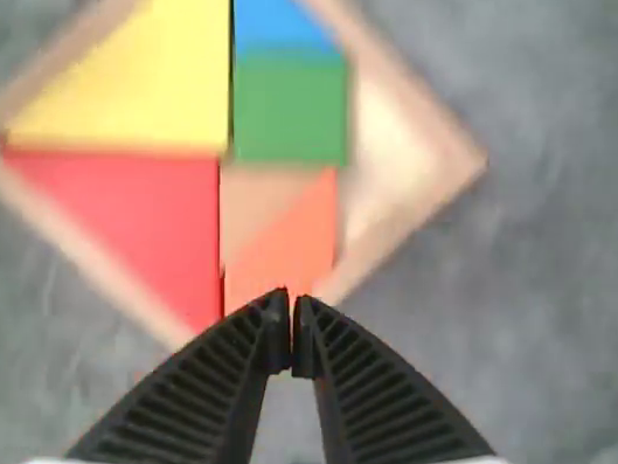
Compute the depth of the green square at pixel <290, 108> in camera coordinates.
Close to 0.166 metres.
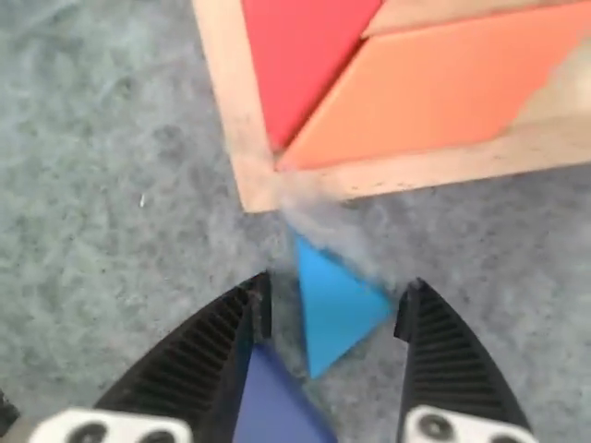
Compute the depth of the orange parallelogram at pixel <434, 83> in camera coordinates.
Close to 0.091 metres.
